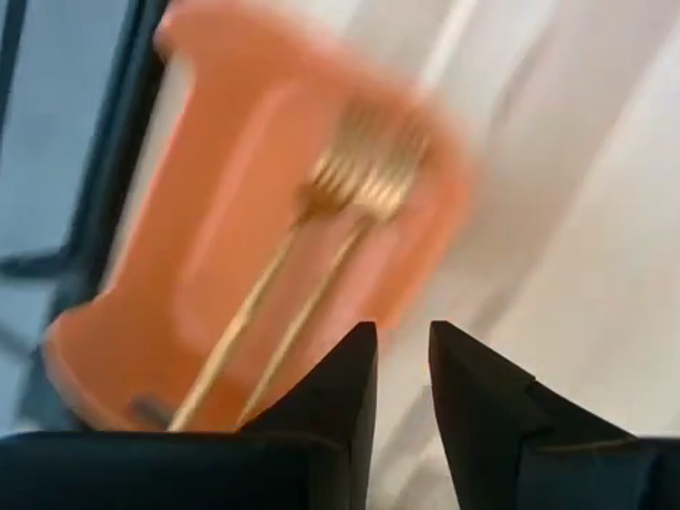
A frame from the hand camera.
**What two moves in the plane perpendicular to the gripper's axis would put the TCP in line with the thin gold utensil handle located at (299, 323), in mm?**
left: 46 and down: 74

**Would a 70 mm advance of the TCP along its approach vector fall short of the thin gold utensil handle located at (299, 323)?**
Yes.

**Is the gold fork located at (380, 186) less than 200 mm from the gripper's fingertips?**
Yes.

